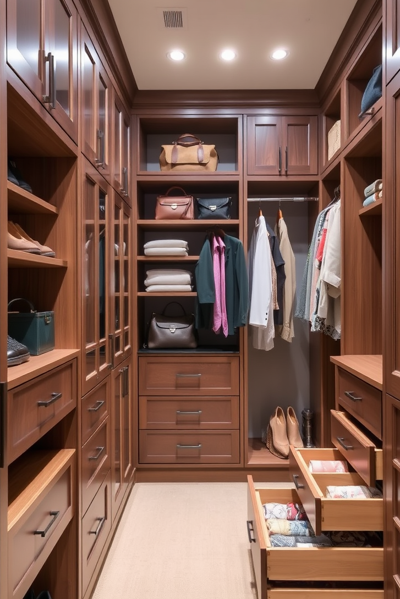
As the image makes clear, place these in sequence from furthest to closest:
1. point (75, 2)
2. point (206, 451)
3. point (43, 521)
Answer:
point (206, 451) → point (75, 2) → point (43, 521)

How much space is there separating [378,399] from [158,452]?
1.82m

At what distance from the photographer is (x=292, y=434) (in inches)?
128

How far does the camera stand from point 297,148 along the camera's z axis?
3230 millimetres

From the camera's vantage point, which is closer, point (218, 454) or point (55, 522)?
point (55, 522)

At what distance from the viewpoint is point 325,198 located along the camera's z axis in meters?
3.17

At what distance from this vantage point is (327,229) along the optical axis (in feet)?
8.94

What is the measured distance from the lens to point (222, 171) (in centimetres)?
319

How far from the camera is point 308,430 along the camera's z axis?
3373 mm

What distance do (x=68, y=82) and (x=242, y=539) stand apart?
2.27 metres

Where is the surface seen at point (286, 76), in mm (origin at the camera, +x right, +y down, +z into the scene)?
(551, -1419, 2972)

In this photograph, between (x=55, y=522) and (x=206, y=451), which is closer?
(x=55, y=522)

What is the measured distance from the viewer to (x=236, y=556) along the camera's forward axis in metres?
2.20

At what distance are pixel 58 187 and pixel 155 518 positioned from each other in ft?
6.25

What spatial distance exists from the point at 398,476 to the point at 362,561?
0.39 metres

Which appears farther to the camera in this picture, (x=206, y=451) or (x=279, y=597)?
(x=206, y=451)

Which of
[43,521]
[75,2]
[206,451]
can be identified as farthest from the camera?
[206,451]

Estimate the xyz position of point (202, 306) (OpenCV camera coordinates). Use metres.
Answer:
(0.02, 0.05, 3.21)

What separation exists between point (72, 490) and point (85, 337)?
0.59 m

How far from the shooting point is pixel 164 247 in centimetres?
316

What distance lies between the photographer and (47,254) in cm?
166

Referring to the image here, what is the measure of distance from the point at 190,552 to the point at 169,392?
3.58 feet

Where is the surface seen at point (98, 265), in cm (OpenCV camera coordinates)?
(-46, -16, 208)
